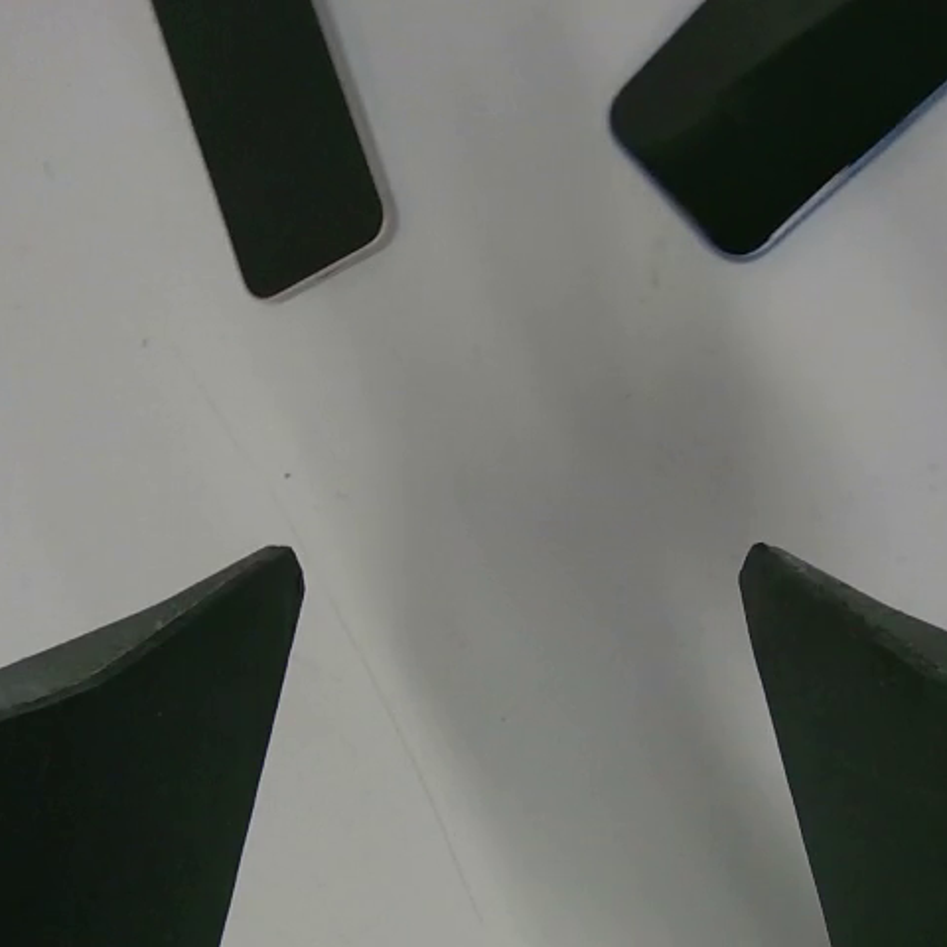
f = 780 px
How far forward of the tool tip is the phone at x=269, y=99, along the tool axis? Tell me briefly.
Something like 226 mm.

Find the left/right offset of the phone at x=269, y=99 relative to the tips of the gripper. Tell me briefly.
Looks like 99 mm left.

